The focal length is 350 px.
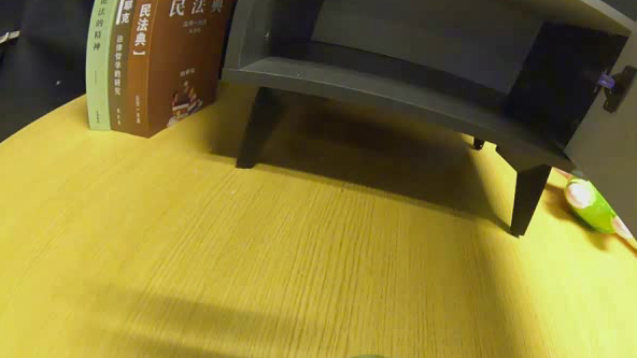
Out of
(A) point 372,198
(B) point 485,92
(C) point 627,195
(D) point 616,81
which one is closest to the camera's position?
(C) point 627,195

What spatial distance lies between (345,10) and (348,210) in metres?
0.401

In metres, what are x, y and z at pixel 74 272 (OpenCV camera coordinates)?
(-0.205, 0.069, 0.224)

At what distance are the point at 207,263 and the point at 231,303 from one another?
46 millimetres

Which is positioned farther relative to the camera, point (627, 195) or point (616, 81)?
point (616, 81)

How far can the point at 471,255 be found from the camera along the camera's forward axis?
1.019 ft

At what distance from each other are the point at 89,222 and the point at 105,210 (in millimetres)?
22

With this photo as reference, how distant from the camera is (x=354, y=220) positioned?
1.078 feet

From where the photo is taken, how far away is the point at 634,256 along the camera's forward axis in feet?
1.233

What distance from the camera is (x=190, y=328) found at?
202mm

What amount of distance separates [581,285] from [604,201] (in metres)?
0.162

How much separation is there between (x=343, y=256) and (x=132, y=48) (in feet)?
1.218

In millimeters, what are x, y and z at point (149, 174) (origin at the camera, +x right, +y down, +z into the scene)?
(-186, -15, 349)

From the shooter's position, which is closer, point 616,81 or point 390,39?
point 616,81

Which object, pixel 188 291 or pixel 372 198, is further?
pixel 372 198

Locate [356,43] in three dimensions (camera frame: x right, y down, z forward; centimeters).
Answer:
(5.3, -26.1, 53.6)

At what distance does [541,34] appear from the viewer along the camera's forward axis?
1.404 feet

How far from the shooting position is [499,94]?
1.594 feet

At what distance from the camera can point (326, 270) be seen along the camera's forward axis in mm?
267

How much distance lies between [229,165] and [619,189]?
1.256ft

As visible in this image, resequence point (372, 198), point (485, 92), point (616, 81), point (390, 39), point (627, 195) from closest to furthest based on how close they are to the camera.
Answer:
point (627, 195)
point (616, 81)
point (372, 198)
point (485, 92)
point (390, 39)

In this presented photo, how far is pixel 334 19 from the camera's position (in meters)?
0.527

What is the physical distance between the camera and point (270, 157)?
40.8 centimetres
